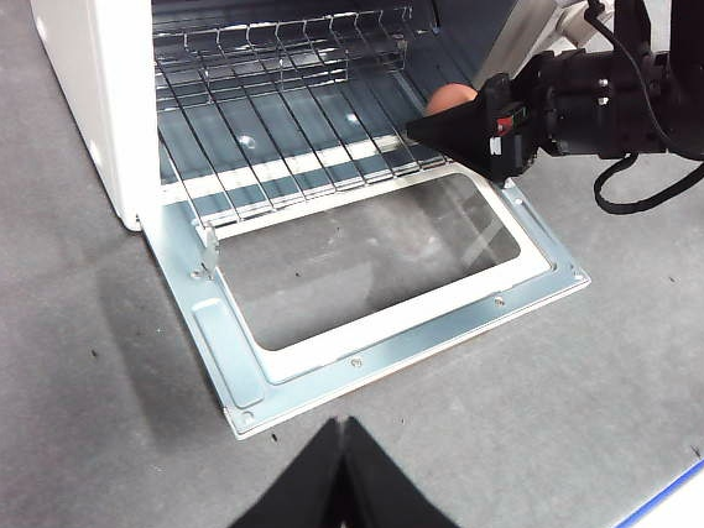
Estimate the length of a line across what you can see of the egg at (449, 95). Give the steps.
True size ~ 3.6 cm
Edge pixels: (427, 104), (471, 87)
Size in pixels = sqrt((471 - 427)**2 + (104 - 87)**2) = 47 px
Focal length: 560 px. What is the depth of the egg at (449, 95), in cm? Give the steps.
Distance = focal length * true size / size in pixels = 560 * 3.6 / 47 = 42.9 cm
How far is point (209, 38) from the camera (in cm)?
47.8
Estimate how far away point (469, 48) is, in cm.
43.9
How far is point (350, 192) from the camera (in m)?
0.45
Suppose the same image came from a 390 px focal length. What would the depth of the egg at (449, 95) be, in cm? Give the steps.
Distance = focal length * true size / size in pixels = 390 * 3.6 / 47 = 29.9 cm
